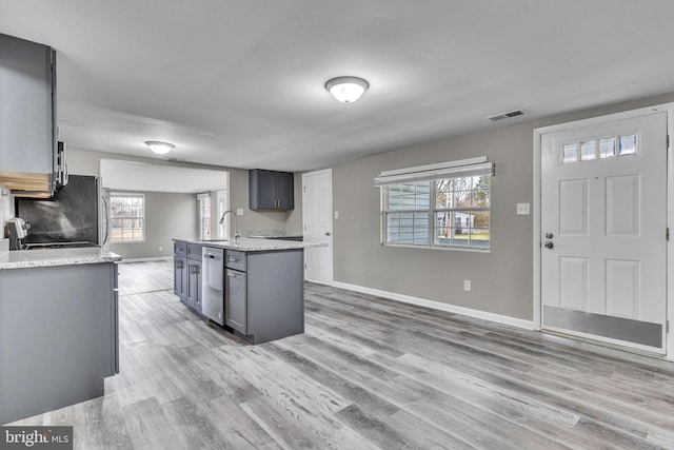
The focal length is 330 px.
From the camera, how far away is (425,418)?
73.4 inches

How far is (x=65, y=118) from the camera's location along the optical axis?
3.26 meters

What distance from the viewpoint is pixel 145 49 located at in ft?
6.60

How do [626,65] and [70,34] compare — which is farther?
[626,65]

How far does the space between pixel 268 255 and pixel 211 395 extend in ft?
4.20

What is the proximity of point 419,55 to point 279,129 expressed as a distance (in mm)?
2012

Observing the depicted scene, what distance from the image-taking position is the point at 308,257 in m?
6.42

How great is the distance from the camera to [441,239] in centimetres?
424

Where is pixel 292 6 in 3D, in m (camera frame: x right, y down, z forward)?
(-0.22, -1.07, 1.61)

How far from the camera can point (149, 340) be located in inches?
122

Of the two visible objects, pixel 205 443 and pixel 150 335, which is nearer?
pixel 205 443

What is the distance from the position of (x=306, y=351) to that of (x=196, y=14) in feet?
8.18

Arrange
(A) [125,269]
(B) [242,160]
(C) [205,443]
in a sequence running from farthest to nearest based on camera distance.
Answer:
(A) [125,269] > (B) [242,160] > (C) [205,443]

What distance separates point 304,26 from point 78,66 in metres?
1.63

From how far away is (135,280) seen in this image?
6.39m

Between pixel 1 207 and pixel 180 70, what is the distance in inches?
93.9

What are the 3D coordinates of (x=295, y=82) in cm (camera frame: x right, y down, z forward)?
(-31, -108, 249)

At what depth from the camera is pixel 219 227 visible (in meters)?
9.51

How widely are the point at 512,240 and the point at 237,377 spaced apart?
9.89 ft

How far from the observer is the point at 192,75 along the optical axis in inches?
93.5

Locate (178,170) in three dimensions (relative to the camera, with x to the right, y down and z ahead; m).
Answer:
(-3.04, -1.05, 6.31)

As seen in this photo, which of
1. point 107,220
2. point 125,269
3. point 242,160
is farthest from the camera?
point 125,269

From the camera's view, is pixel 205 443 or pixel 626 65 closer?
pixel 205 443
